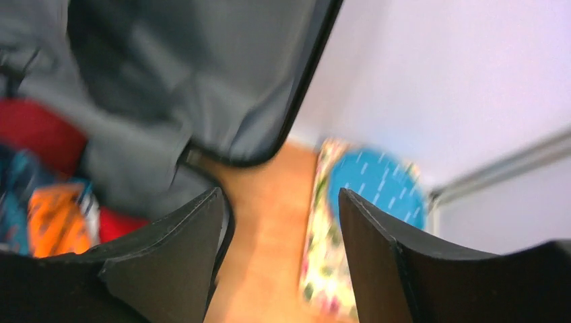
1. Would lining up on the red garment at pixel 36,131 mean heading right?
no
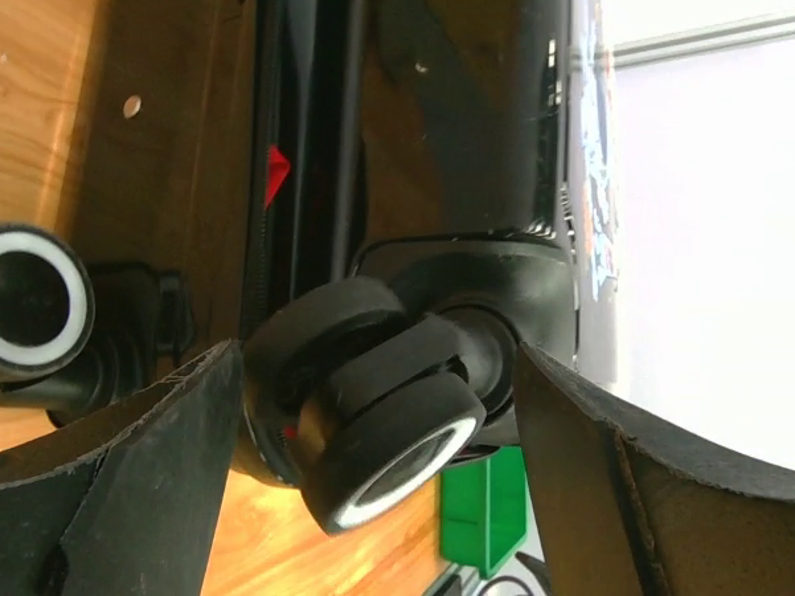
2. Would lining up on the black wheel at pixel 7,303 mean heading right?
no
